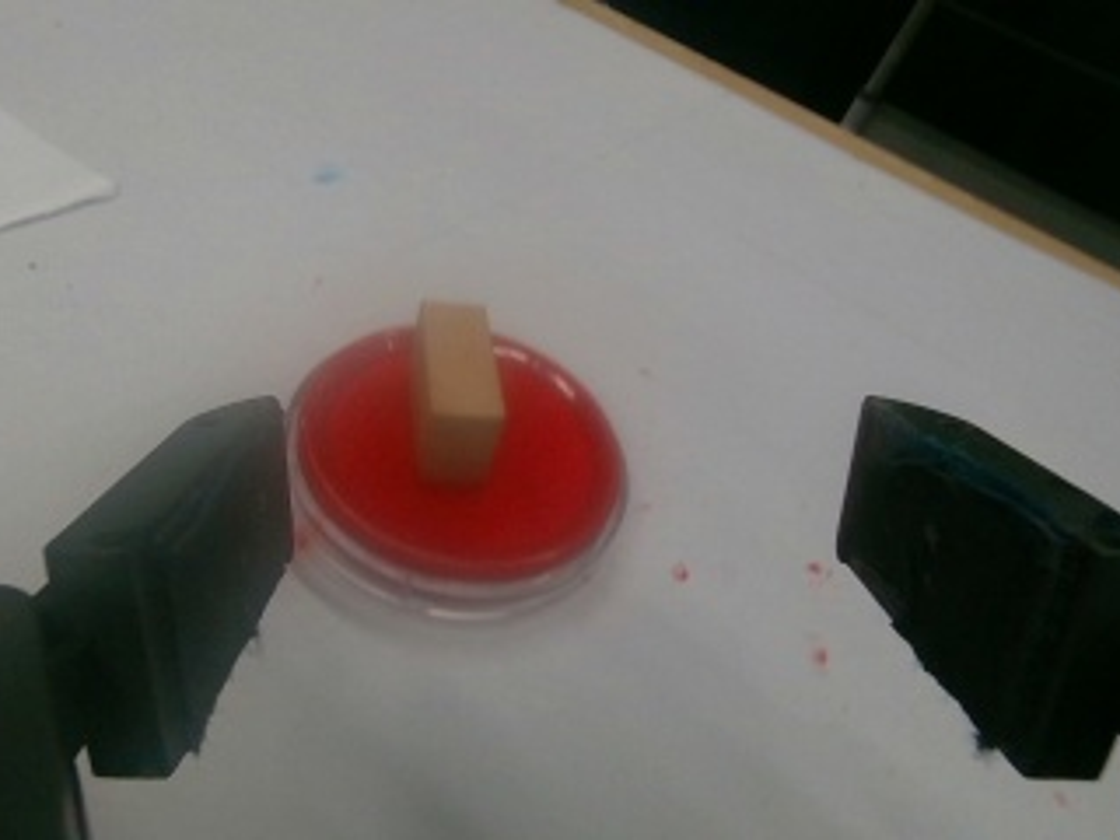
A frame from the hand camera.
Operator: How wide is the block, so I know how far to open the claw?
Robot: 0.7 inches
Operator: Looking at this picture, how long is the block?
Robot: 1.6 inches
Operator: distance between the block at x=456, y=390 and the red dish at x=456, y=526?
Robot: 1.1 inches
